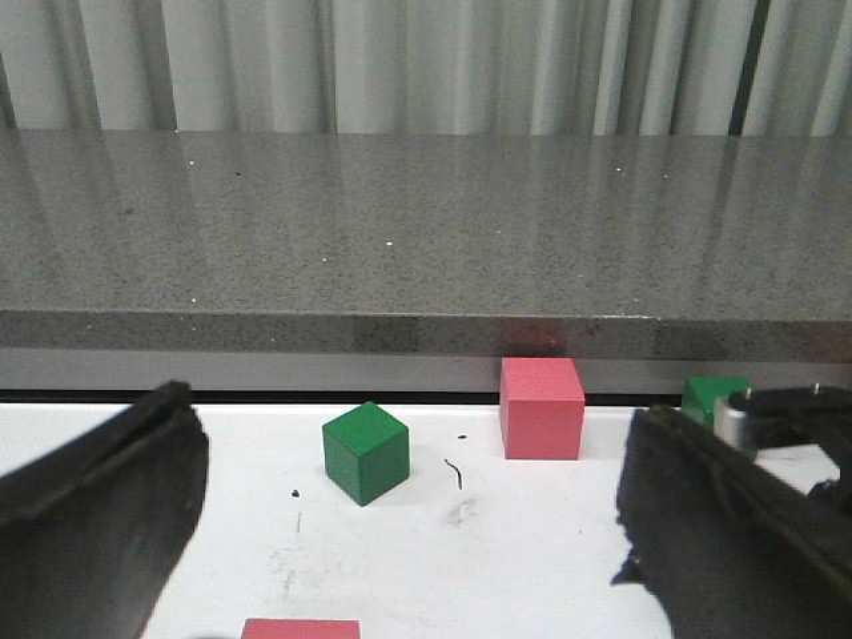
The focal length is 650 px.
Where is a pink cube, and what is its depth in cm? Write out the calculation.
Pixel: (542, 398)
Edges: (541, 358), (541, 458)
Size in pixels = 458 - 358 = 100 px
Actual size ≈ 8.1 cm
Depth = focal length * actual size / size in pixels = 650 * 8.1 / 100 = 52.6 cm
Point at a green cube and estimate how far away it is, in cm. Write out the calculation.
Pixel: (365, 442)
Edges: (327, 473), (408, 431)
Size in pixels = sqrt((408 - 327)^2 + (473 - 431)^2) = 91 px
Actual size ≈ 7.3 cm
Depth = focal length * actual size / size in pixels = 650 * 7.3 / 91 = 52.1 cm
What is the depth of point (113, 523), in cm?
7.7
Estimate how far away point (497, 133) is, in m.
1.164
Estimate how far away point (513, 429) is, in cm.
51.8
